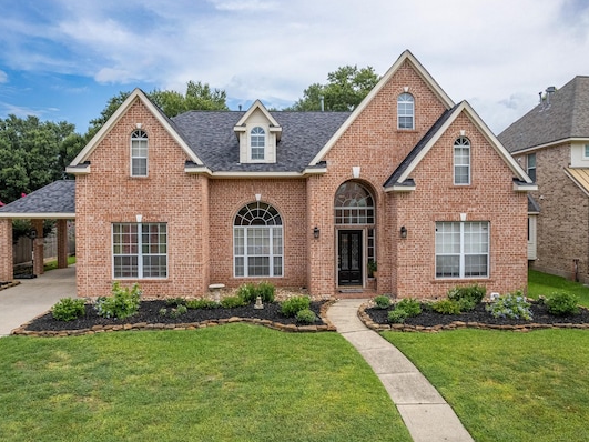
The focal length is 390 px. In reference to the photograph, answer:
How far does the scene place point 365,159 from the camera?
14.2 m

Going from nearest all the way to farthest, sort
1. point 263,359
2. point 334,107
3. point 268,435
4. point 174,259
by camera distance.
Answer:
point 268,435 → point 263,359 → point 174,259 → point 334,107

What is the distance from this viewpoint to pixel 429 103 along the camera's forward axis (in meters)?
14.4

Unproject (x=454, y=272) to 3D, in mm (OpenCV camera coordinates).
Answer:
(5653, 1821, 13879)

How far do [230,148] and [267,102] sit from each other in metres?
34.8

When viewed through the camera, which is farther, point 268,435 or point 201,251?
point 201,251

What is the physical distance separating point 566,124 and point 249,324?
18.7 m

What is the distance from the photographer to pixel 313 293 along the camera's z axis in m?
14.0

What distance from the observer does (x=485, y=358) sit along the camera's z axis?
8.02 m

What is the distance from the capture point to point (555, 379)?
7085 millimetres

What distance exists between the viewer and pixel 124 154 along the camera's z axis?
1360cm

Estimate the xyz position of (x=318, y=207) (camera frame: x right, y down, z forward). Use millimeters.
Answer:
(875, -503, 14021)

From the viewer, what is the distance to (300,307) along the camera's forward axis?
10.8m

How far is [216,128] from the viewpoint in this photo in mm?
17647

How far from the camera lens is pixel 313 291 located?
1399 cm

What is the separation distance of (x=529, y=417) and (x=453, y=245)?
8626mm

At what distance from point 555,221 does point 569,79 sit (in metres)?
9.30

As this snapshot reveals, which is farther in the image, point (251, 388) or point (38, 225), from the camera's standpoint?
point (38, 225)

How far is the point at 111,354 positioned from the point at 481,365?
750cm

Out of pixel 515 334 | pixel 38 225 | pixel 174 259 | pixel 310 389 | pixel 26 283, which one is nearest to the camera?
pixel 310 389

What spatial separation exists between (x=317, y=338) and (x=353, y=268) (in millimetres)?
6449

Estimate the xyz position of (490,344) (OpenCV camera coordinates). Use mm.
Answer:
(4400, 2770, 8812)

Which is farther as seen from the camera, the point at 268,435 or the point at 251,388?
the point at 251,388
